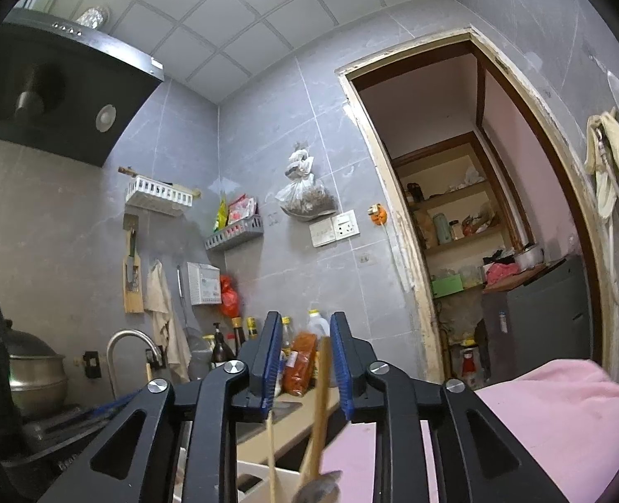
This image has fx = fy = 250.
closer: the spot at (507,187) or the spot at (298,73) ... The spot at (298,73).
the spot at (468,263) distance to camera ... 1737 millimetres.
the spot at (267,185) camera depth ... 1050 millimetres.
